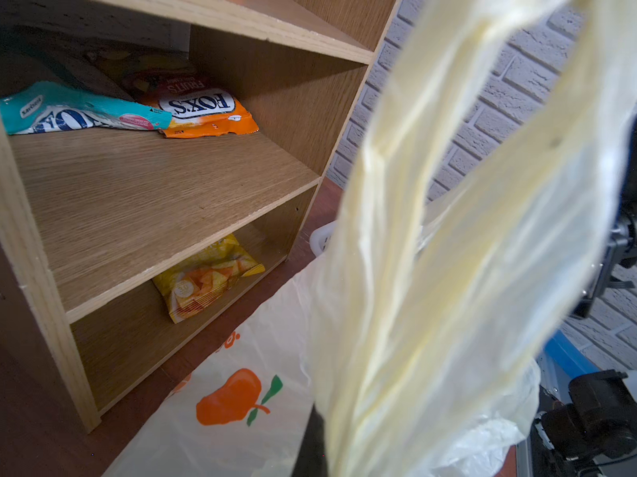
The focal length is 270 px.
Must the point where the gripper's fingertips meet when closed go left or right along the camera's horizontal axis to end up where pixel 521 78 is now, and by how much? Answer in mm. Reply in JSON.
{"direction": "right", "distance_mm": 405}

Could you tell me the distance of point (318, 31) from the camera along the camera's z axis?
20.9cm

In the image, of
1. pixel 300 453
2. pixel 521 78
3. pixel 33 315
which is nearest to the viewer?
pixel 300 453

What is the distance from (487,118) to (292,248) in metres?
0.508

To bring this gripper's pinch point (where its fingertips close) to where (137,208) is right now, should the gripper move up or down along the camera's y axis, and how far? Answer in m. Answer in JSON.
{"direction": "up", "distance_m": 0.076}

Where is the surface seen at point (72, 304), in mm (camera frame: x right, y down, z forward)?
(-139, 35, 158)

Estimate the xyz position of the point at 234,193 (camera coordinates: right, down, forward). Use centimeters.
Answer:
(-8.7, -4.3, 28.7)

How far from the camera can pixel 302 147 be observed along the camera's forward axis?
0.388 meters

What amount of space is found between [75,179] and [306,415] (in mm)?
242

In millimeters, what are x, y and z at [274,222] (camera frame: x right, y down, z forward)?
(-74, -24, 466)

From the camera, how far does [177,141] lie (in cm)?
31.0

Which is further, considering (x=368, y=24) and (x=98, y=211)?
(x=368, y=24)

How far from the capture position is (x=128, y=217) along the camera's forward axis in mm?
215

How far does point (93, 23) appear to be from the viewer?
0.325m

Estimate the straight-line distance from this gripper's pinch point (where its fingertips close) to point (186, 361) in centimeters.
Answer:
28.6

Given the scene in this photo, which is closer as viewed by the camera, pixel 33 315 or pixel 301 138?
pixel 33 315

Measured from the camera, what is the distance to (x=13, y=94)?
20.6 centimetres

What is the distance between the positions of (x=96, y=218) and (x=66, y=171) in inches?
2.14

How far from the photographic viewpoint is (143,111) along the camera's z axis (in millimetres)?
272

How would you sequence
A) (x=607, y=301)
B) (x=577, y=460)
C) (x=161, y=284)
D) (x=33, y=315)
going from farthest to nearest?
(x=607, y=301) > (x=577, y=460) > (x=161, y=284) > (x=33, y=315)

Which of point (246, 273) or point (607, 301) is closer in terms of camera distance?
point (246, 273)

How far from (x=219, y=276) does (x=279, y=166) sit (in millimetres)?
158

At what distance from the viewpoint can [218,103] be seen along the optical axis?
362 mm

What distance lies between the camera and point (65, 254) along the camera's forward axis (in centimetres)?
17.8

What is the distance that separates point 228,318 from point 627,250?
454 mm

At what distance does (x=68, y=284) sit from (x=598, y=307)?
91.8 cm

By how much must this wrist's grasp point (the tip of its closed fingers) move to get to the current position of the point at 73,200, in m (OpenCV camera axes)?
(-0.183, -0.080, 0.115)
